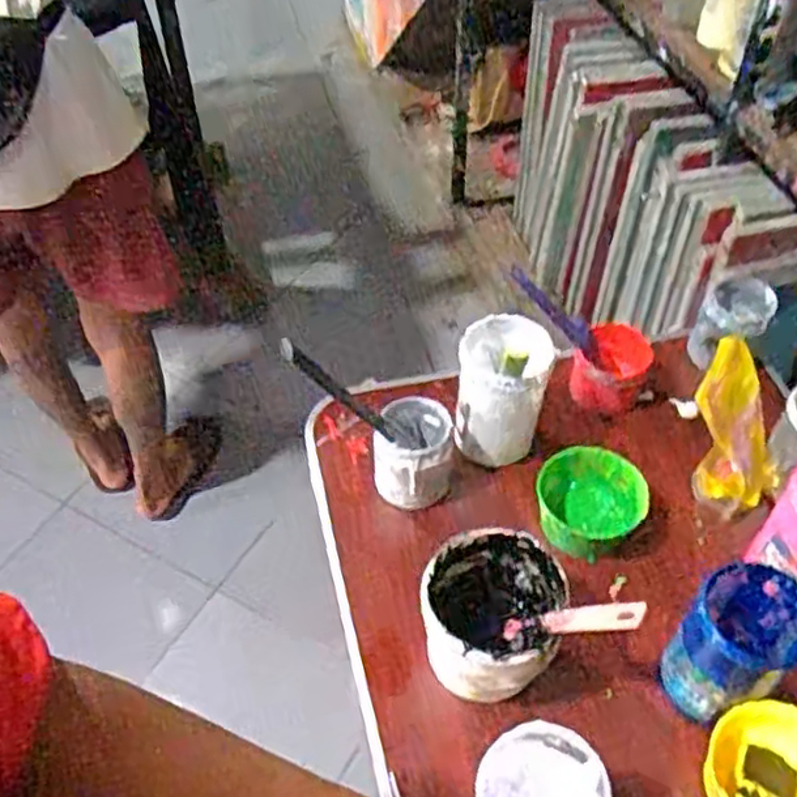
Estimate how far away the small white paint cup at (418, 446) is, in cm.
92.0
